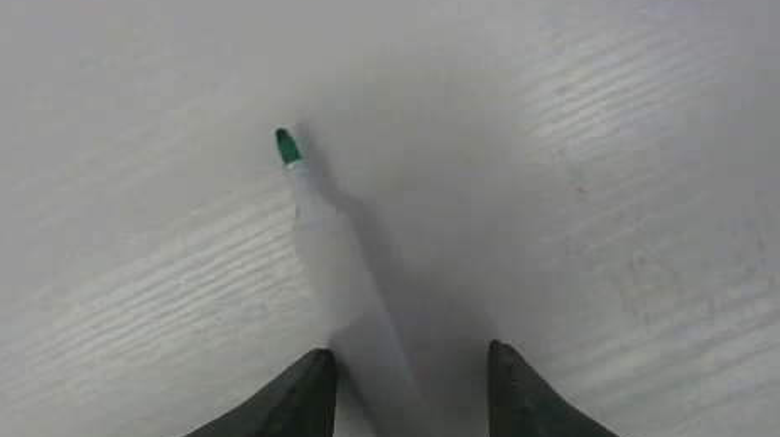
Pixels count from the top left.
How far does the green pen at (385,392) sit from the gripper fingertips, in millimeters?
10 millimeters.
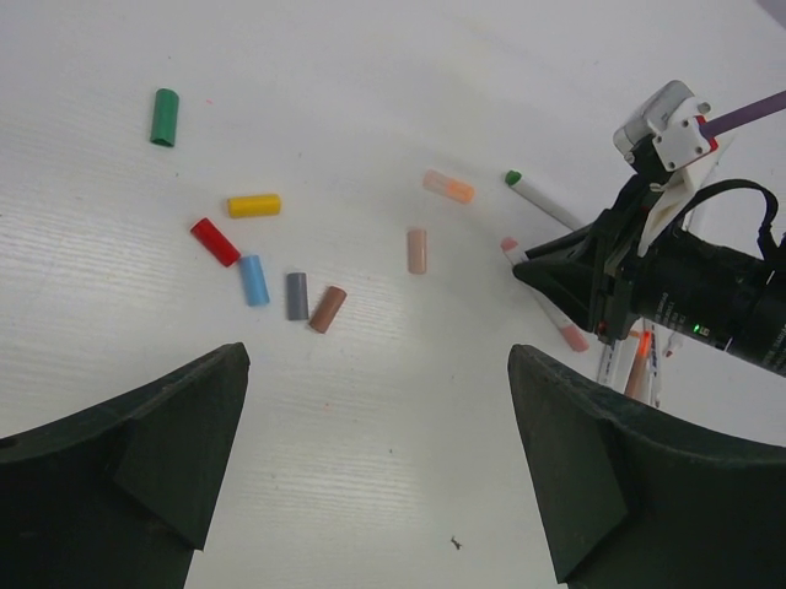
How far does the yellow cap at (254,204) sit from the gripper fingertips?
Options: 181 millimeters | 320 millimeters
181 millimeters
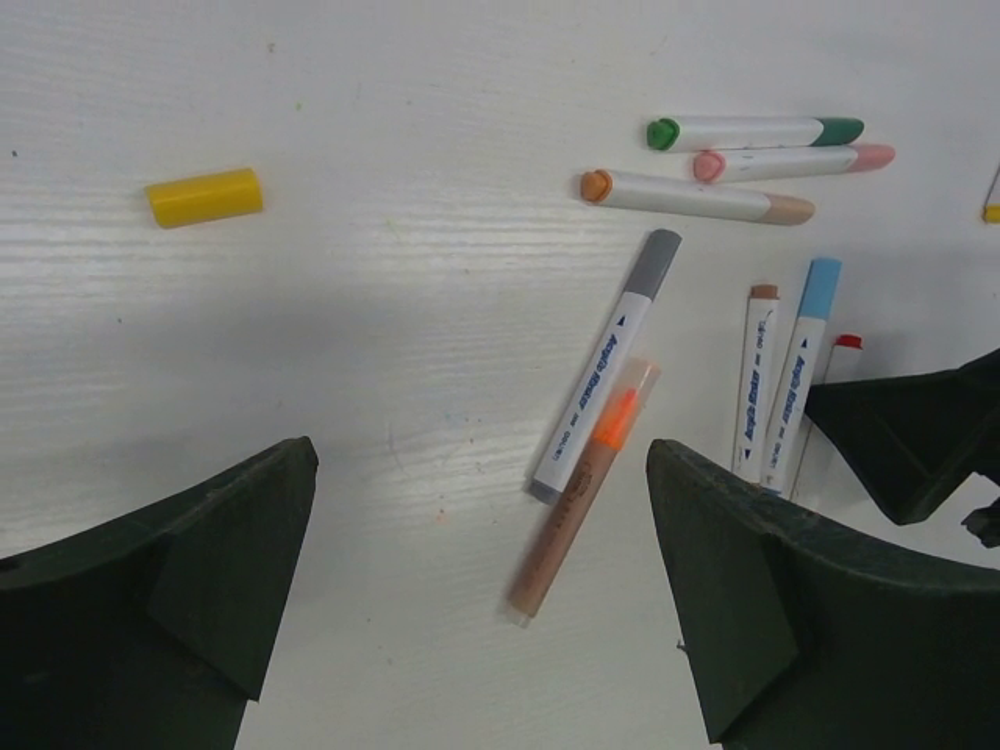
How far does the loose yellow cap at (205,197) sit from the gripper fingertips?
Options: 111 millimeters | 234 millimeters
111 millimeters
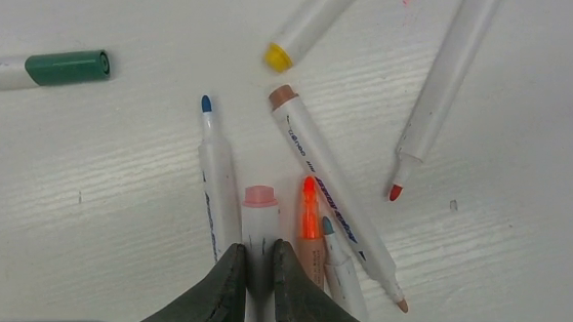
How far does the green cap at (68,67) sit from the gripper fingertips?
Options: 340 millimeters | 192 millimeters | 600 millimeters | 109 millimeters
109 millimeters
